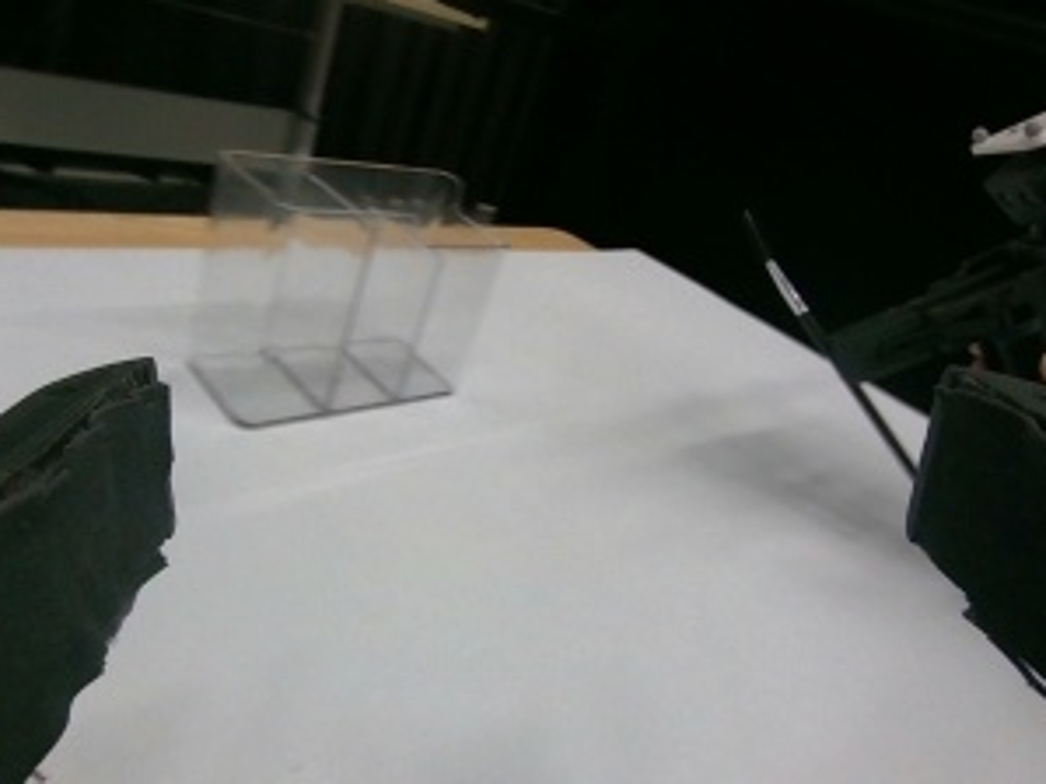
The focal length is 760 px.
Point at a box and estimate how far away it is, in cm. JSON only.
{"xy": [330, 285], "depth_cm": 31.0}
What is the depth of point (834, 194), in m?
1.22
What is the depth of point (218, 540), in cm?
26.4
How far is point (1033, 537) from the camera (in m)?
0.08
